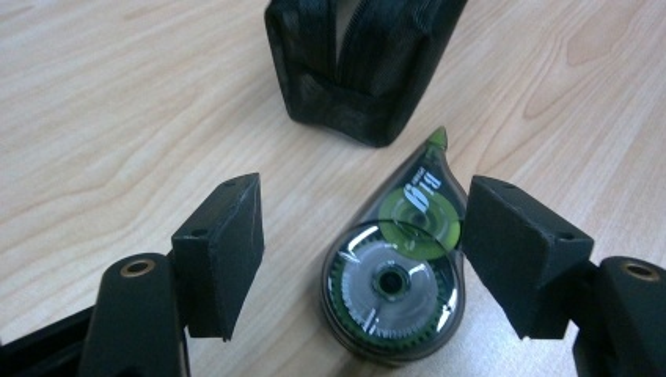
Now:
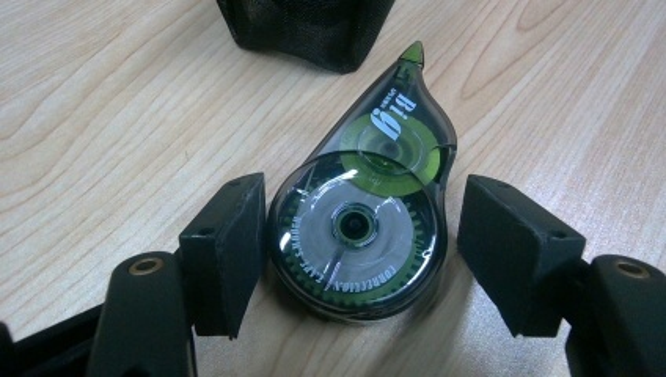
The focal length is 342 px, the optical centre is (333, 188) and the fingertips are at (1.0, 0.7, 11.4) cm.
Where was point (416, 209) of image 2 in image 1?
[439, 271]
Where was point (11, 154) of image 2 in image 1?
[104, 200]
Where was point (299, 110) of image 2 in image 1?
[341, 178]
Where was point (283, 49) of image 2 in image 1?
[329, 124]
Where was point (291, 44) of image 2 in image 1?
[335, 121]
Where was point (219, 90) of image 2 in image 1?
[275, 156]
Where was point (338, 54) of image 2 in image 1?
[375, 132]
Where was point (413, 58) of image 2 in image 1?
[439, 142]
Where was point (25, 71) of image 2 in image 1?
[116, 130]
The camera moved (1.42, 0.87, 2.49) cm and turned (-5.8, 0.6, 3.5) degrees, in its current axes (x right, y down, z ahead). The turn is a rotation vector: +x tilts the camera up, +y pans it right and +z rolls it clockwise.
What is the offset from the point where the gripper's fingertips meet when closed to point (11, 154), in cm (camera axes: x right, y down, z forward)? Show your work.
Match in image 1: (104, 200)
Lens distortion: small
With the camera's turn undone = (104, 200) rotated by (5.8, -0.6, -3.5) degrees = (99, 180)
Disparity in x = 99 - 11 = 88 px
Pixels from centre = 99 - 333 = -234 px
Depth = (focal length * move right - pixels from centre * move ahead) / disparity = (342 * 1.42 - (-234) * 2.49) / 88 = (485.64 - (-582.66)) / 88 = 1068.3 / 88 = 12.1 cm
Right of the camera = (x - centre x) * depth / focal length = (11 - 333) * 12.1 / 342 = -11.4 cm
Down from the camera = (y - centre y) * depth / focal length = (154 - 188) * 12.1 / 342 = -1.2 cm
From the fingertips = (right, down, depth) - fingertips = (-11.4, -1.2, 12.1) - (1.0, 0.7, 11.4) = (-12.4, -1.9, 0.7) cm
Between the fingers? no
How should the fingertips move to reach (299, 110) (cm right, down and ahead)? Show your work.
Match in image 1: (341, 178)
Lens distortion: small
With the camera's turn undone = (341, 178) rotated by (5.8, -0.6, -3.5) degrees = (336, 143)
Disparity in x = 336 - 299 = 37 px
Pixels from centre = 336 - 333 = 3 px
Depth = (focal length * move right - pixels from centre * move ahead) / disparity = (342 * 1.42 - 3 * 2.49) / 37 = (485.64 - 7.47) / 37 = 478.17 / 37 = 12.9 cm
Right of the camera = (x - centre x) * depth / focal length = (299 - 333) * 12.9 / 342 = -1.3 cm
Down from the camera = (y - centre y) * depth / focal length = (110 - 188) * 12.9 / 342 = -2.9 cm
From the fingertips = (right, down, depth) - fingertips = (-1.3, -2.9, 12.9) - (1.0, 0.7, 11.4) = (-2.3, -3.6, 1.5) cm
Between the fingers? no
